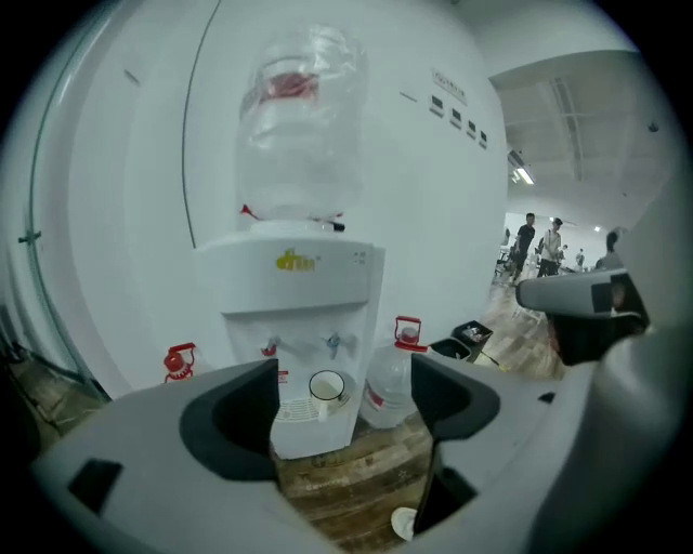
- Give the depth of the surface at (x=262, y=139) relative to the camera. (in m)
= 0.190
- Give the depth of the surface at (x=363, y=292) relative to the camera. (in m)
= 0.283
- Give the depth of the surface at (x=323, y=282) relative to the camera. (in m)
= 0.252
- Give the depth of the surface at (x=317, y=347) relative to the camera. (in m)
= 0.324
- Give the depth of the surface at (x=315, y=393) relative to the camera. (in m)
= 0.328
- Give the depth of the surface at (x=356, y=320) relative to the camera. (in m)
= 0.316
- Checking: how far is the surface at (x=243, y=277) from my camera right now, in m?
= 0.210
